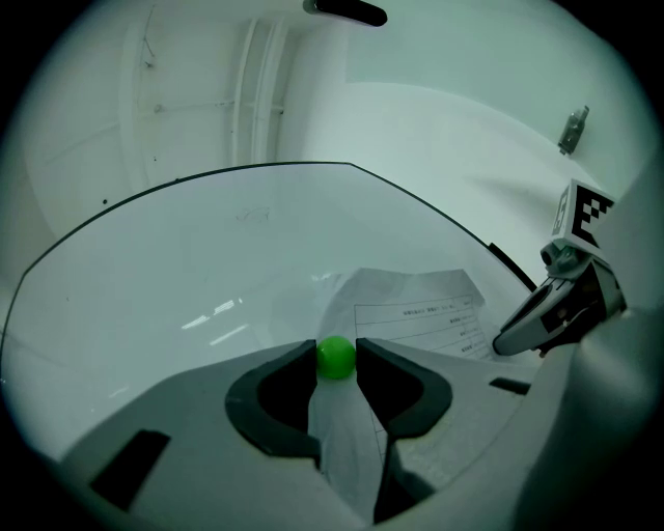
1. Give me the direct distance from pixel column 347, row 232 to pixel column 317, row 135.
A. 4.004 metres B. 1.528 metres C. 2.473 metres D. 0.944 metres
B. 1.528 metres
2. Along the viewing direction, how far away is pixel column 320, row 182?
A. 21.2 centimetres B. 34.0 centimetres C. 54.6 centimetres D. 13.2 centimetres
B. 34.0 centimetres
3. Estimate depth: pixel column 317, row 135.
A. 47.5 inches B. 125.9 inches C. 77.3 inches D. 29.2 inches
A. 47.5 inches
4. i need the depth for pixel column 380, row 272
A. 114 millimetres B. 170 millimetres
B. 170 millimetres
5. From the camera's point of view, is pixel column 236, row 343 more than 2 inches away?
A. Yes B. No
A. Yes
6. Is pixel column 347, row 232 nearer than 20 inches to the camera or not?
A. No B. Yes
B. Yes
